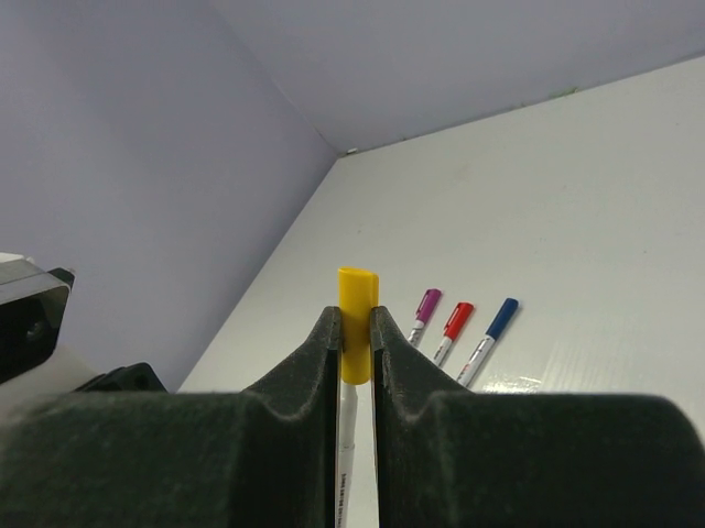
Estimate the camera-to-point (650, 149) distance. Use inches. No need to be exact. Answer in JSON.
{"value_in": 16}

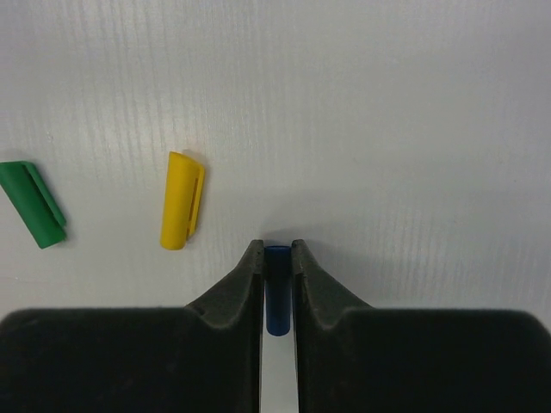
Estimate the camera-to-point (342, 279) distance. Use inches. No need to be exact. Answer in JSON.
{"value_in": 6}

